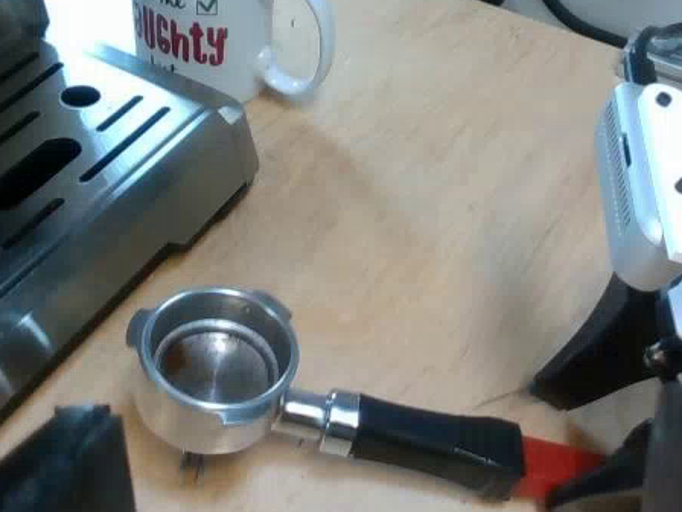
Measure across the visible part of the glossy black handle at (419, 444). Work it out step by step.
True span ≈ 6.8 cm
Edge pixels: (356, 433), (522, 464)
Apparent span = √((522 − 356)² + (464 − 433)²) = 169 px
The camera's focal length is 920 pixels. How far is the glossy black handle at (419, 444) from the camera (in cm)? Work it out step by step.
Depth = focal length × true span / apparent span = 920 × 6.8 / 169 = 37.0 cm
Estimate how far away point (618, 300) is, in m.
0.363
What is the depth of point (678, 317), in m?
0.329
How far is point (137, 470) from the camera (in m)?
0.375
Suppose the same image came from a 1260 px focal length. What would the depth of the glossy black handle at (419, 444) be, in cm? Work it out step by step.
Depth = focal length × true span / apparent span = 1260 × 6.8 / 169 = 50.7 cm
